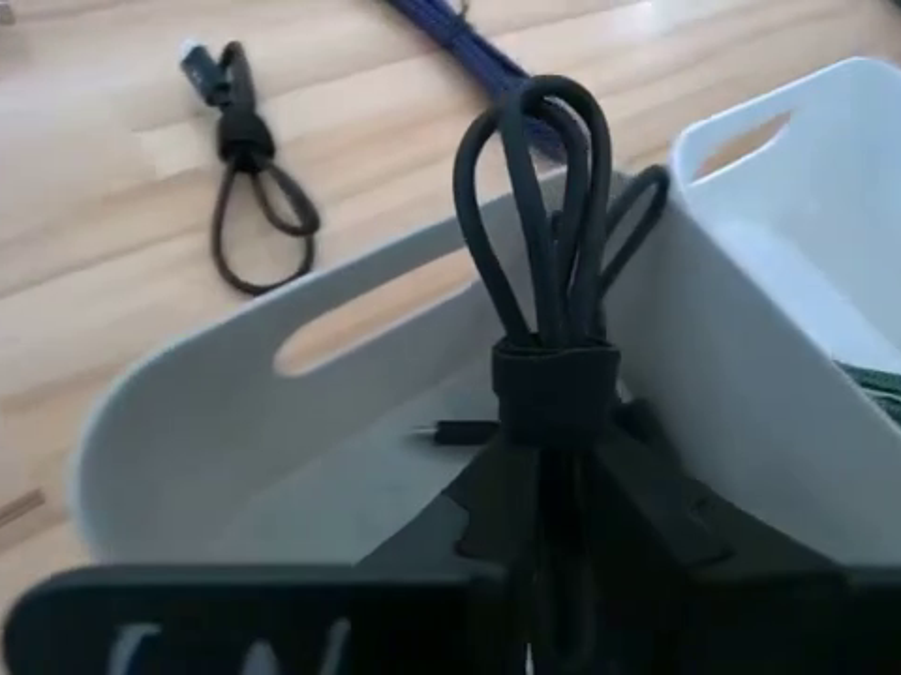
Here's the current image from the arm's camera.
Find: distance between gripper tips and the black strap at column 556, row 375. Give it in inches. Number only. 1
